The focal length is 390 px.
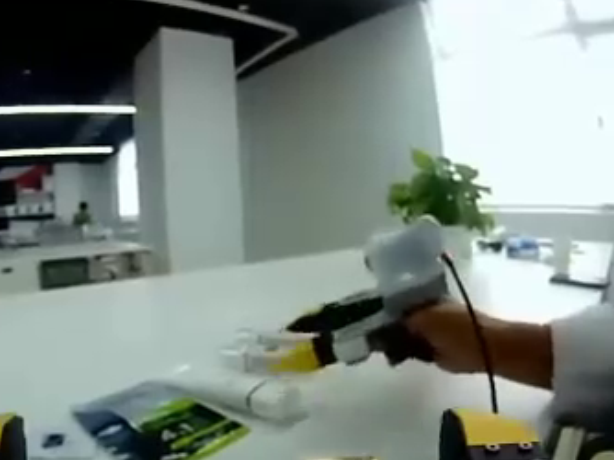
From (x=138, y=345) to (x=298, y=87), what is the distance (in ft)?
11.810

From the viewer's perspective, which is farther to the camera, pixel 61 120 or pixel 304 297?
pixel 61 120

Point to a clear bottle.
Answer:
(260, 350)

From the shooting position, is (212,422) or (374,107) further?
(374,107)

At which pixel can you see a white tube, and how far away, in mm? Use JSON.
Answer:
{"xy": [254, 394], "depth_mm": 354}

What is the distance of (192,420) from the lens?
33.3cm

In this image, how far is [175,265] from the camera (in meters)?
3.003

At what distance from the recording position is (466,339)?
326 mm

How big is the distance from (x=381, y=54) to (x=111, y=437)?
3193 millimetres

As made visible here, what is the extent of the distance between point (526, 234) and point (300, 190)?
2252mm

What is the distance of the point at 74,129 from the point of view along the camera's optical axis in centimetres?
484.0

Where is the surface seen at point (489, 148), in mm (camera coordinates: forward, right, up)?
(2333, 1227, 526)

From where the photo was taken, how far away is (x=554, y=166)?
6.607ft

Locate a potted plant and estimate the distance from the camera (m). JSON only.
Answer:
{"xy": [442, 190], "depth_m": 1.178}

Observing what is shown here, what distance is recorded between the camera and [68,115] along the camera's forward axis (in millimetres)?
4651

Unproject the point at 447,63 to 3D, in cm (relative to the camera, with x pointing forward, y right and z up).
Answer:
(247.7, 105.0, 115.8)

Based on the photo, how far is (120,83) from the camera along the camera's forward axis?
4027mm

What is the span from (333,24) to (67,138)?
4.169 m

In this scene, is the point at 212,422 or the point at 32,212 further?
the point at 32,212

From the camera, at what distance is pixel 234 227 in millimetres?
3363
